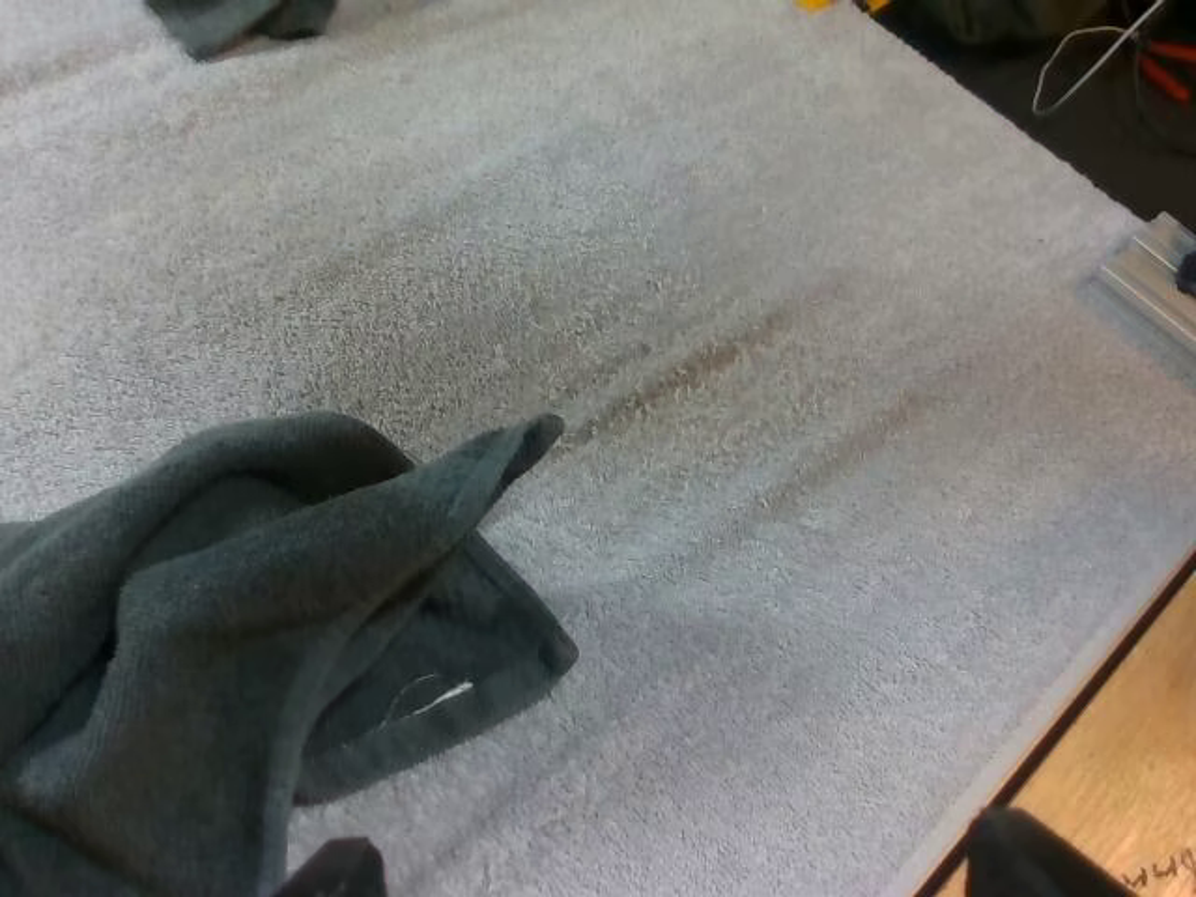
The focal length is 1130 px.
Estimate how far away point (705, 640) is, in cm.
38.4
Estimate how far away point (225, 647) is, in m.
0.334
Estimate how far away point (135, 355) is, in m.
0.386
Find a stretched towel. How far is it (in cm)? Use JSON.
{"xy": [275, 617], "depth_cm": 33.7}
